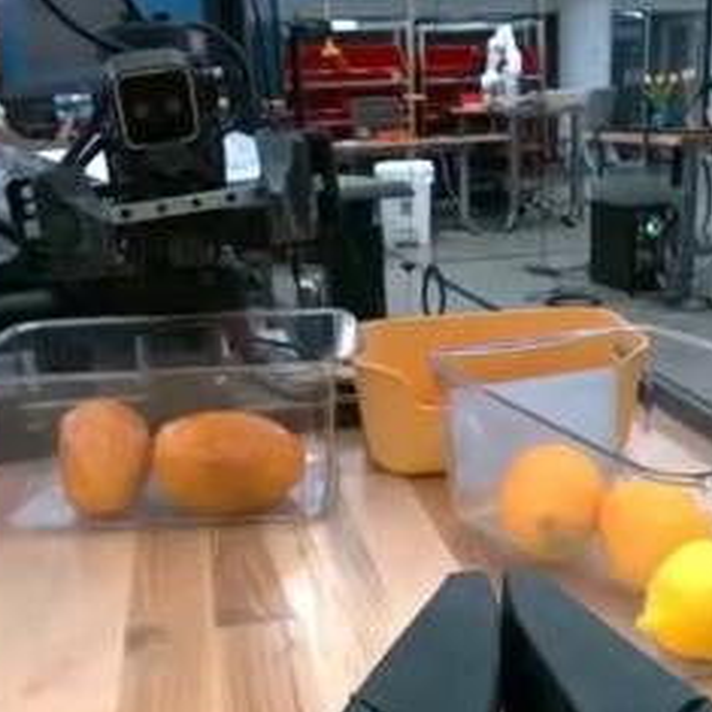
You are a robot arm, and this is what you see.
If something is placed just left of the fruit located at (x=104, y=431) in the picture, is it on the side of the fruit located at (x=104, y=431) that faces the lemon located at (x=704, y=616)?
no
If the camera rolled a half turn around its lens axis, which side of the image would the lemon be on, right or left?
left
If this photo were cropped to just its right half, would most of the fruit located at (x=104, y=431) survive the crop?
no
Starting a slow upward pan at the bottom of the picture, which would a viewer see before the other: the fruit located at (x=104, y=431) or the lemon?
the lemon
